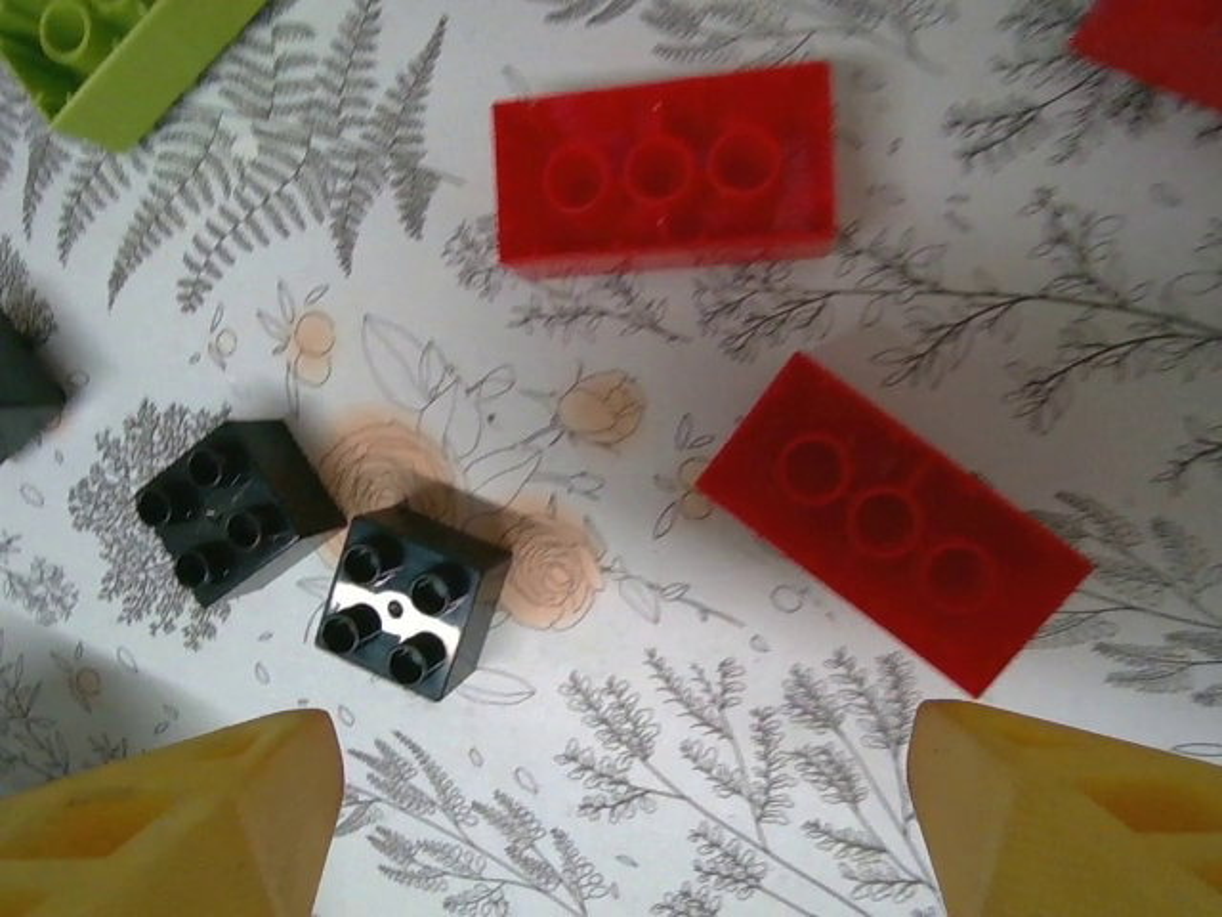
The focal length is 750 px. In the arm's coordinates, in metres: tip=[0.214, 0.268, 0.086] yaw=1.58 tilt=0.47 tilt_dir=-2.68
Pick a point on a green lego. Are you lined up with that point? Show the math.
Green lego: pixel (104, 65)
Spot straight below the gripper: (692, 613)
Gap right in the picture: about -0.123 m
Gap up in the picture: about 0.120 m
Picture right, in the arm's axes = (cos(yaw), sin(yaw)) = (cos(1.58), sin(1.58)) = (-0.009, 1.000)
Picture up, in the arm's axes = (-sin(yaw), cos(yaw)) = (-1.000, -0.009)
Move = gap right * picture right + gap up * picture up = -0.123 * (-0.009, 1.000) + 0.120 * (-1.000, -0.009) = (-0.119, -0.124) m
Target = tip + move = (0.214, 0.268) + (-0.119, -0.124) = (0.095, 0.144) m
Length of the move = sqrt((-0.119)^2 + (-0.124)^2) = 0.172 m
Lined up (within 0.02 m)? 0.172 >= 0.02, so no
